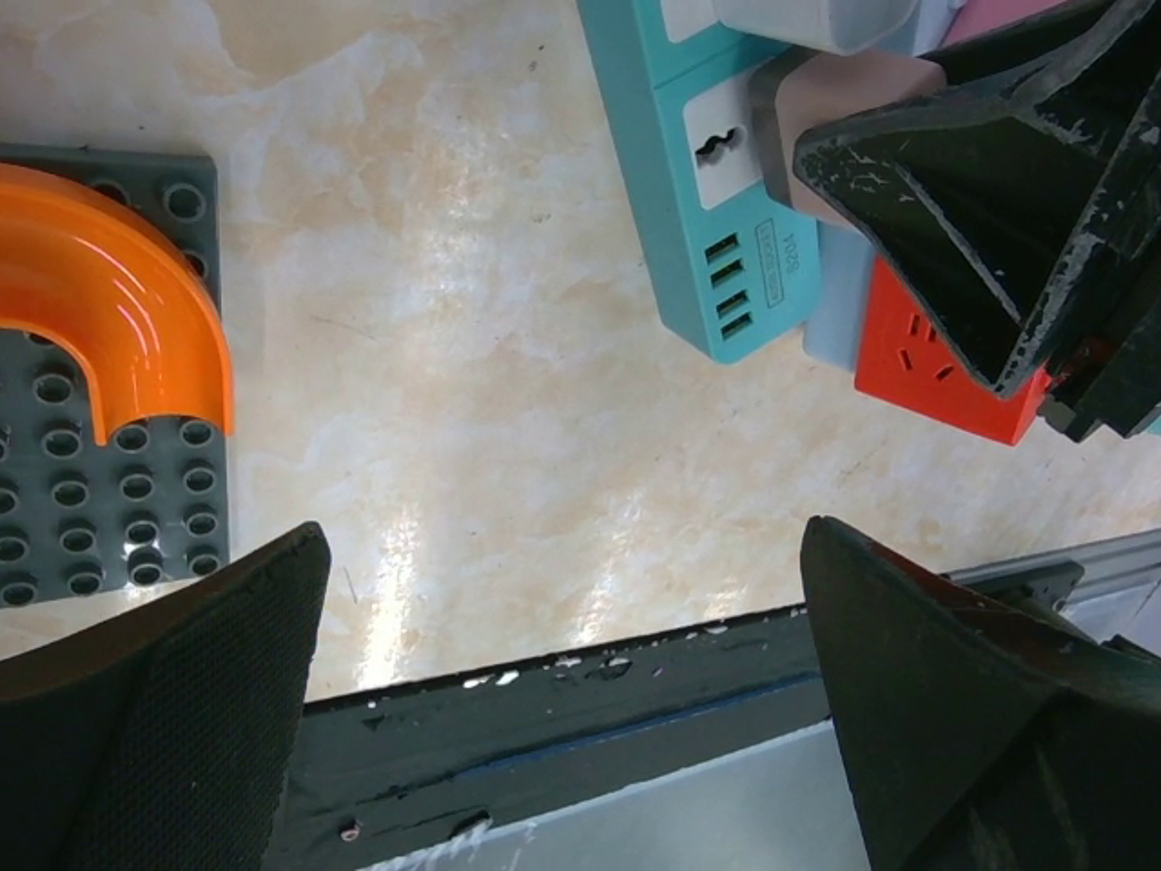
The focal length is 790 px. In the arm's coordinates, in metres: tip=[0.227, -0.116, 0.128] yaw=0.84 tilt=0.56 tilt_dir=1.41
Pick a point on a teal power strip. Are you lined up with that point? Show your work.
Teal power strip: at (730, 245)
Going straight down, the gripper lands at: (386, 310)
Error right in the picture: about 0.105 m
Error up in the picture: about 0.013 m
Picture right, in the arm's axes = (cos(yaw), sin(yaw)) = (cos(0.84), sin(0.84)) = (0.667, 0.745)
Picture up, in the arm's axes = (-sin(yaw), cos(yaw)) = (-0.745, 0.667)
Move = error right * picture right + error up * picture up = 0.105 * (0.667, 0.745) + 0.013 * (-0.745, 0.667) = (0.060, 0.087) m
Goal = tip + move = (0.227, -0.116) + (0.060, 0.087) = (0.287, -0.029) m
Distance to move = sqrt(0.060^2 + 0.087^2) = 0.106 m
Lined up (within 0.02 m)? 0.106 >= 0.02, so no
